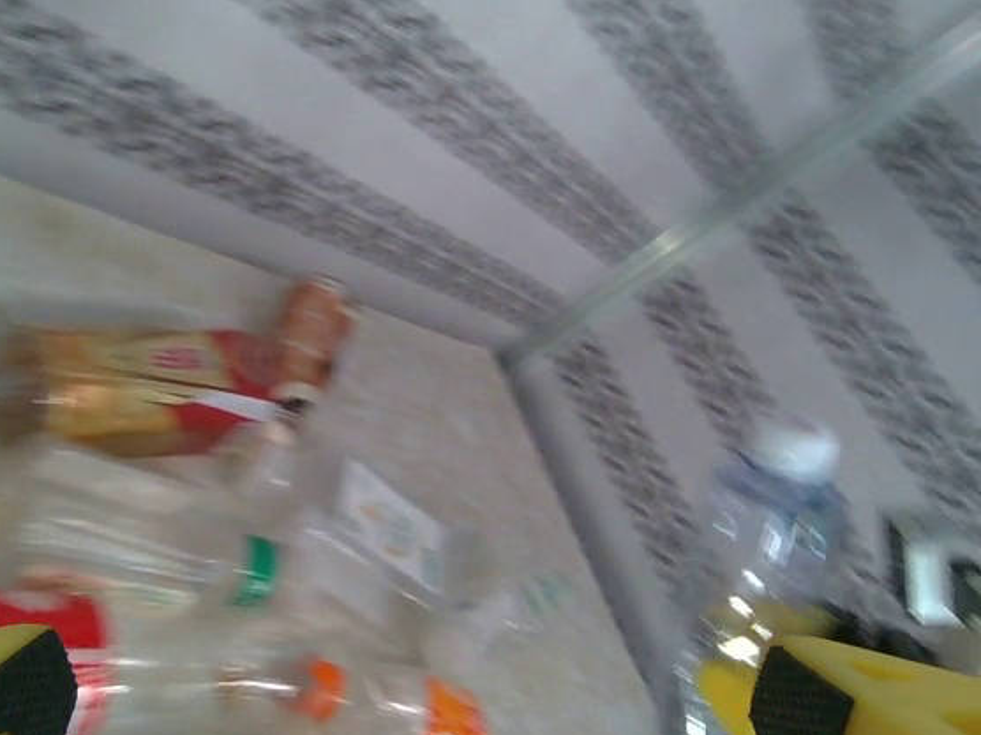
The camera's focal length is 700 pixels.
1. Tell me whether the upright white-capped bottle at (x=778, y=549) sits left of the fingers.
no
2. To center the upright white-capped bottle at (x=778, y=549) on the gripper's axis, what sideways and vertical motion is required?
It's 15.9cm to the right and 11.1cm down in the gripper's frame.
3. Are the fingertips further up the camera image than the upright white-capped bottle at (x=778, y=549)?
No.
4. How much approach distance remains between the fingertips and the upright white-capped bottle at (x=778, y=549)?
That'd be 17.3cm.
